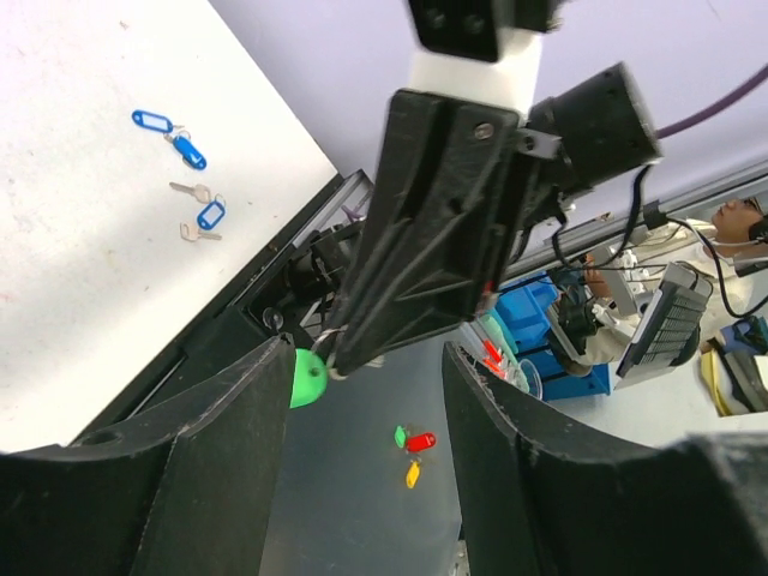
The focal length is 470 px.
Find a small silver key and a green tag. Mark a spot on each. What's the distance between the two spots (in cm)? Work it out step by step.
Small silver key: at (201, 192), depth ≈ 58.6 cm
Green tag: at (310, 375), depth ≈ 18.0 cm
Offset across the image ≈ 25.2 cm
Depth offset = 58.6 − 18.0 = 40.6 cm
Distance = √(offset across the image² + depth offset²) = √(25.2² + 40.6²) = 47.8 cm
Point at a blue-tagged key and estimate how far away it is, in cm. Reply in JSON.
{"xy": [211, 215], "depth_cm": 58.8}
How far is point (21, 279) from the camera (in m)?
0.41
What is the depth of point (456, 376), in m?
0.12
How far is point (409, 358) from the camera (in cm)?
79.5
